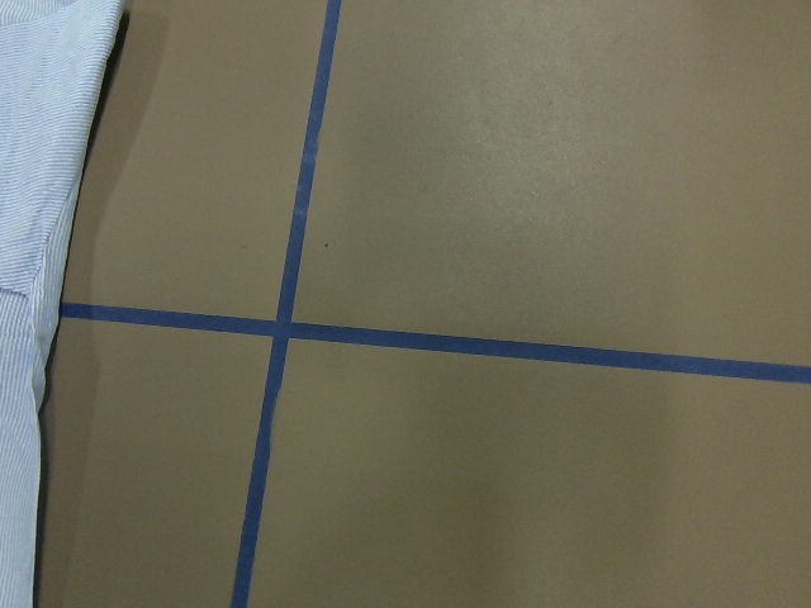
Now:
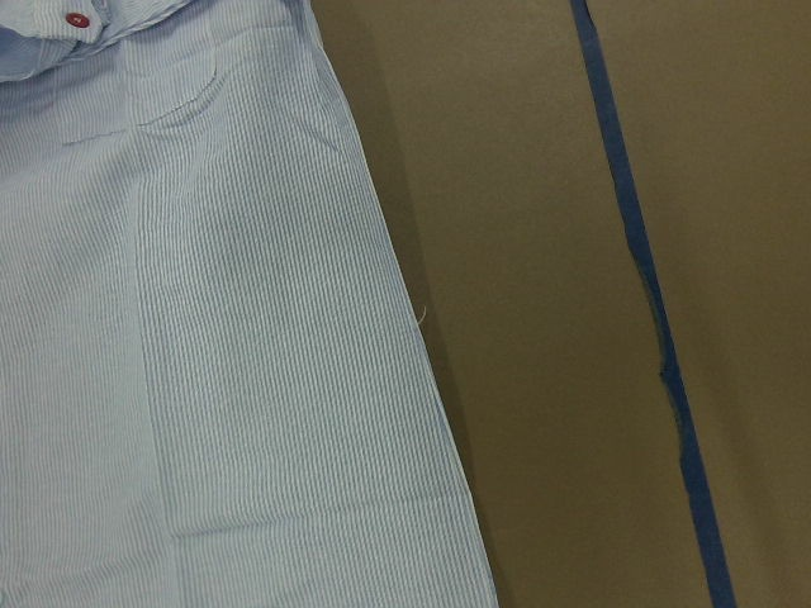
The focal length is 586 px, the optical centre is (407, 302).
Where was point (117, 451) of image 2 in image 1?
out of view
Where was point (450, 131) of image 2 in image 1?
[125, 492]
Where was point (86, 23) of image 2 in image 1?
out of view
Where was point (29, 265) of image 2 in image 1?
out of view
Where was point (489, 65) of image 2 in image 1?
[178, 444]
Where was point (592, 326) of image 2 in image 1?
out of view
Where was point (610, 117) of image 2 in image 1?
[252, 534]
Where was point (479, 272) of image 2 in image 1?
out of view
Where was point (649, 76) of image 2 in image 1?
[295, 509]
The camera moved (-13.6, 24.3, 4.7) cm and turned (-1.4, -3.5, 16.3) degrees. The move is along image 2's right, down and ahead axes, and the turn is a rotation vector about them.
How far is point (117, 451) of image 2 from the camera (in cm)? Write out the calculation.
Same point in image 1: out of view, so can't triangulate
Estimated depth ≈ 33.1 cm
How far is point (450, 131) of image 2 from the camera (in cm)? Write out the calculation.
Same point in image 1: (125, 492)
Lens distortion: small
Without the rotation = (125, 492) rotated by (1.4, 3.5, -16.3) degrees = (229, 536)
Shift in y = 536 − 131 = 405 px
Pixels from centre = 536 − 302 = 234 px
Depth = (focal length × move down − pixels from centre × move ahead) ÷ shift = (586 × 24.3 − 234 × 4.7) ÷ 405 = (14239.8 − 1099.8) ÷ 405 = 13140 ÷ 405 = 32.4 cm
